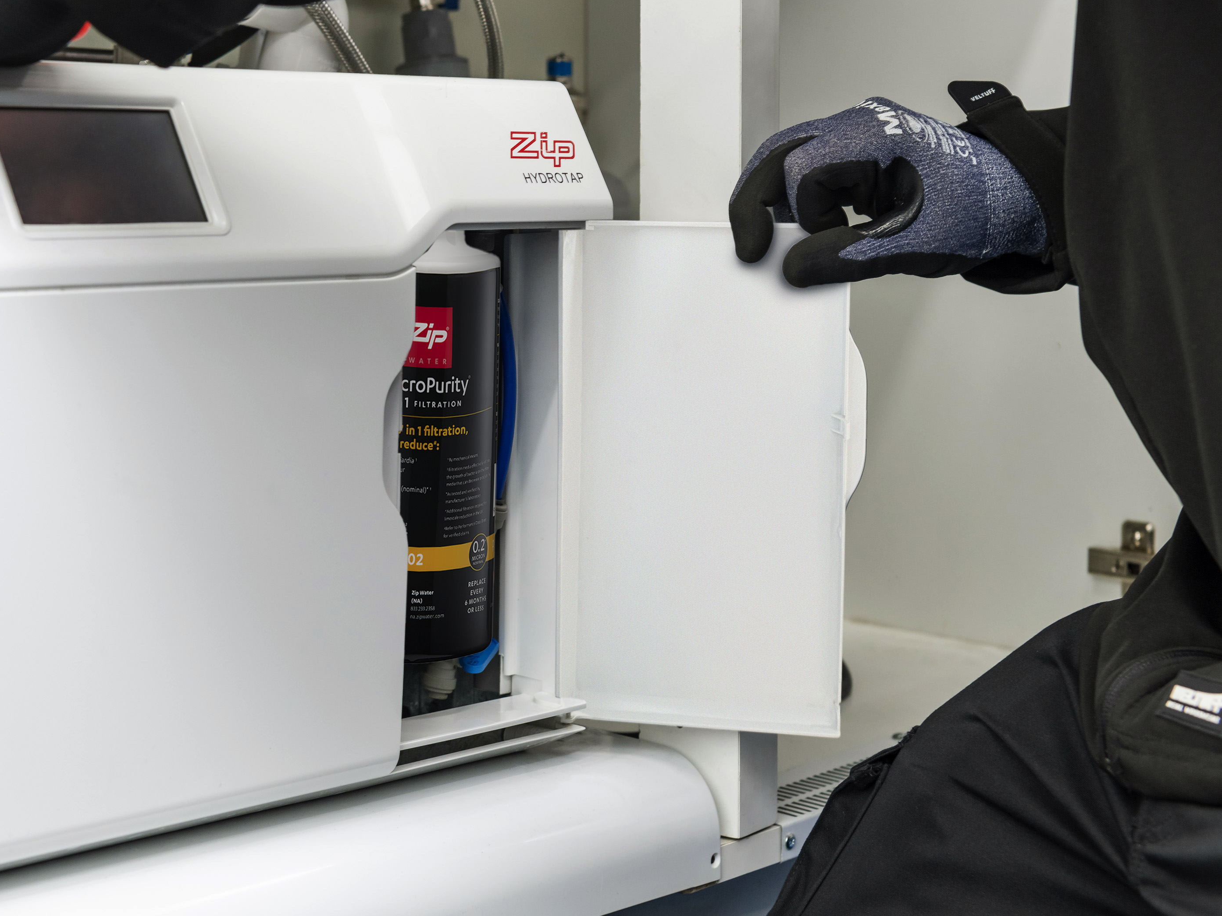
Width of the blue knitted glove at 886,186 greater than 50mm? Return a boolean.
True
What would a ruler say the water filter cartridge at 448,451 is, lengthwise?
226mm
